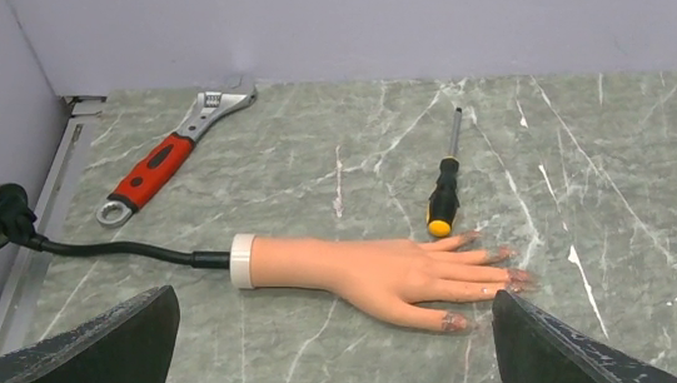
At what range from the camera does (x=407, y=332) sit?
45.9 centimetres

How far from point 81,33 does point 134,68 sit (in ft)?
0.219

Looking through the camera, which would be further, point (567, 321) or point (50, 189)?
point (50, 189)

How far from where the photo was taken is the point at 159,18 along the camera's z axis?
0.644 metres

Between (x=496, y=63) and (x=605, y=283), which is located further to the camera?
(x=496, y=63)

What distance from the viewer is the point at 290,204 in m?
0.562

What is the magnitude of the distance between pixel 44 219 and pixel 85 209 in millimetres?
47

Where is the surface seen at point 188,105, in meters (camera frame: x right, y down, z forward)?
(-0.181, -0.102, 0.673)

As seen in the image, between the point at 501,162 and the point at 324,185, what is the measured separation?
198 mm

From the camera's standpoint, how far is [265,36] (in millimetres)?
663

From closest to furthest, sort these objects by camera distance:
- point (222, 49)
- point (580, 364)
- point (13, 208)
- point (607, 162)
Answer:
point (580, 364) → point (13, 208) → point (607, 162) → point (222, 49)

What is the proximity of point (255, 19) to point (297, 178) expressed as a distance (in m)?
0.200

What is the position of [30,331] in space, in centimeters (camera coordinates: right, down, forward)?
(-26.8, 12.2, 46.8)

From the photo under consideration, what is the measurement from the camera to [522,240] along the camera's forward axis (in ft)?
1.719

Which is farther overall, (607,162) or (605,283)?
(607,162)

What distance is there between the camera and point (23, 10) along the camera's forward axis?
631mm

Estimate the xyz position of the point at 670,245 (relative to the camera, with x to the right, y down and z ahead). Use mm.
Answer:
(327, 53, 515)

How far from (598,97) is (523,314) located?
2.078 feet

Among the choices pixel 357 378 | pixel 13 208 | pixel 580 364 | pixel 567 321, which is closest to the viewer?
pixel 580 364

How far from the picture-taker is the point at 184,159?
1.985 feet

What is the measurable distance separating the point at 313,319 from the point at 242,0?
374mm

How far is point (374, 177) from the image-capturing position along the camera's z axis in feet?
1.922

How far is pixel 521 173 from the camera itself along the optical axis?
58.6 centimetres
